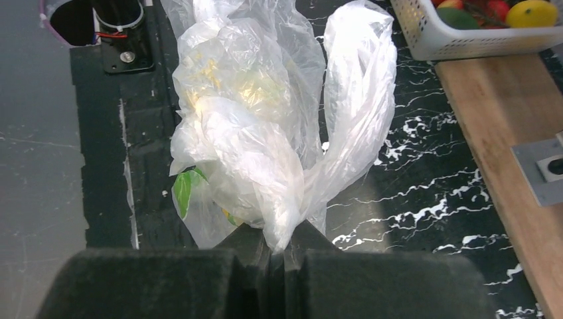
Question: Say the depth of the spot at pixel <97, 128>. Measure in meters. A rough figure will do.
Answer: Approximately 0.38 m.

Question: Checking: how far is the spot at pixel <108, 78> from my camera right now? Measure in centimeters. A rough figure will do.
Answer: Approximately 41 cm.

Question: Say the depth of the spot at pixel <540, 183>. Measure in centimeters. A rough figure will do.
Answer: Approximately 44 cm.

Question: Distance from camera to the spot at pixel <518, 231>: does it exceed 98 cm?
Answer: No.

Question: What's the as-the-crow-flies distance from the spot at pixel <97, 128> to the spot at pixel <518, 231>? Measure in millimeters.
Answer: Approximately 608 mm.

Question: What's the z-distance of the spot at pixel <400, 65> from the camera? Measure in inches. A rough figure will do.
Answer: Approximately 20 in.

